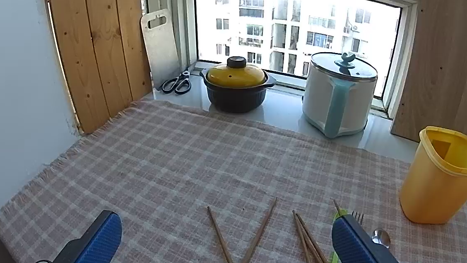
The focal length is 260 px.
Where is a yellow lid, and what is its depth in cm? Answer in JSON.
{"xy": [233, 74], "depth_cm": 59.7}
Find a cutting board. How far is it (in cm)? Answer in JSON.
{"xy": [157, 23], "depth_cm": 69.3}
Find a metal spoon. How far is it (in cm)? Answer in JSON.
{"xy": [380, 236], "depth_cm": 33.4}
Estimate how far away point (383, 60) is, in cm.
60.6
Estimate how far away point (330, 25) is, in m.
0.63
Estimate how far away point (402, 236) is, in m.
0.33
